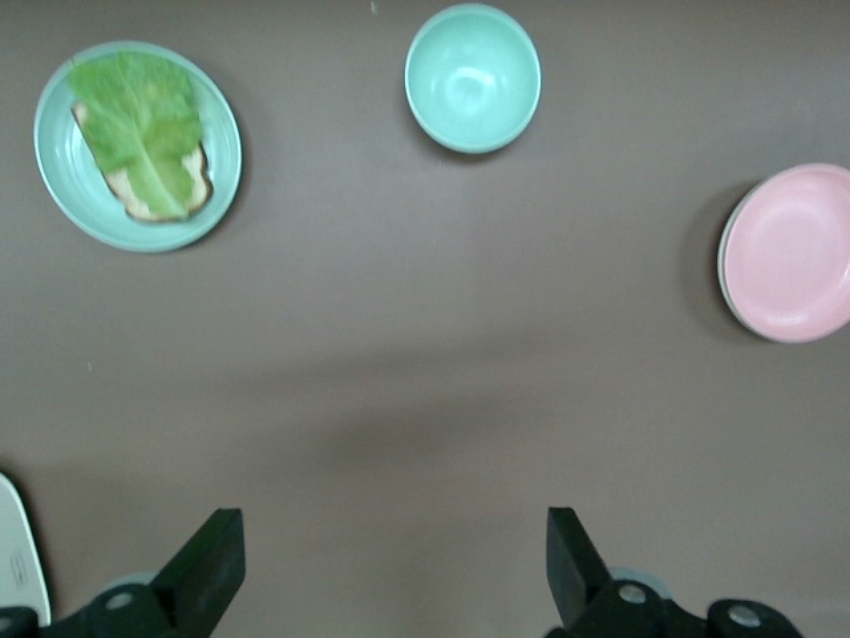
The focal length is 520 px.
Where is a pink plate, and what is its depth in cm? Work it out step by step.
Pixel: (790, 254)
Endpoints: (783, 170), (783, 342)
Size in the image = 342 − 170 = 172 px
Actual size ≈ 19.6 cm
Distance = focal length × actual size / size in the image = 520 × 19.6 / 172 = 59.3 cm
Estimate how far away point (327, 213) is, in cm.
56.2
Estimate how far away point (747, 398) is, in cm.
62.9
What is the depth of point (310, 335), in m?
0.579
